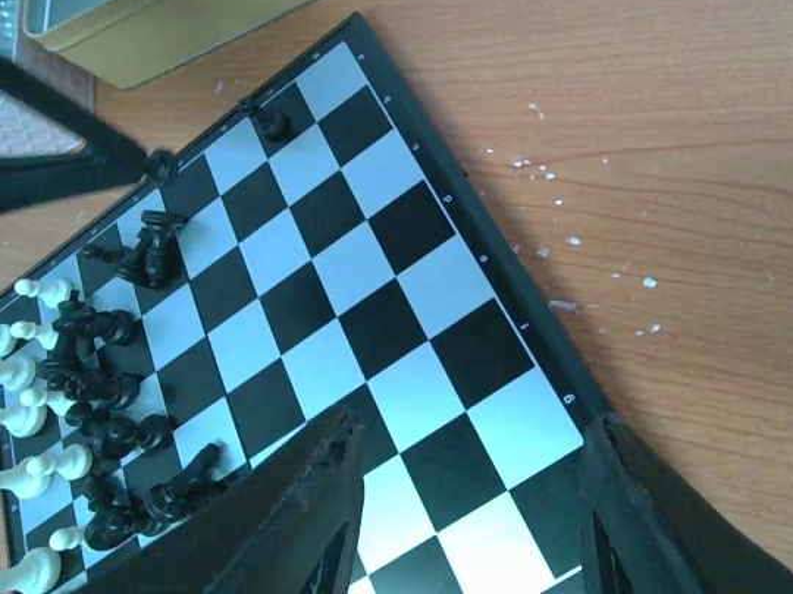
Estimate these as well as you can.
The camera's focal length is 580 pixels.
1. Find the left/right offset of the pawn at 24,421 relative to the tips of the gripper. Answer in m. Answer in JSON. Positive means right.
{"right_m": -0.223}
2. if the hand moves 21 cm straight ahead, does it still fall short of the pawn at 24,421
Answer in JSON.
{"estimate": false}
